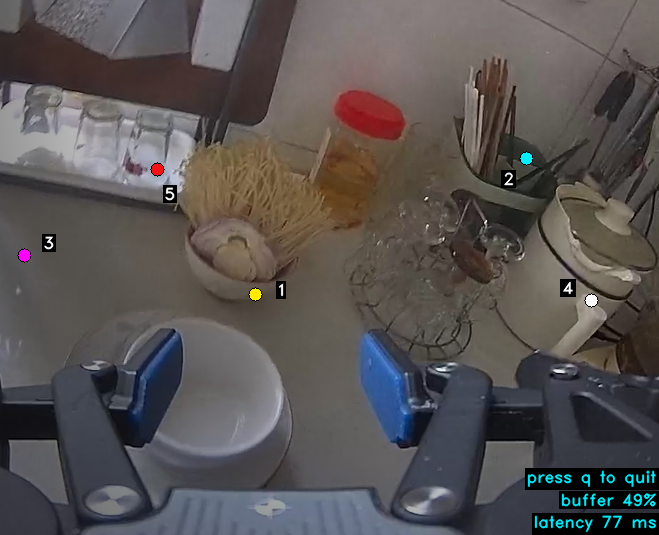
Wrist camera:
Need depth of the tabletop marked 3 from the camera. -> 48.1 cm.
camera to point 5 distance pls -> 61.5 cm.
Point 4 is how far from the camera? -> 61.6 cm.
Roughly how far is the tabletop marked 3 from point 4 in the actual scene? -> 64.9 cm.
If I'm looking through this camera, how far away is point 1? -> 51.9 cm.
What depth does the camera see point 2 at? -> 75.2 cm.
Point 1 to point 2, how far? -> 46.9 cm.
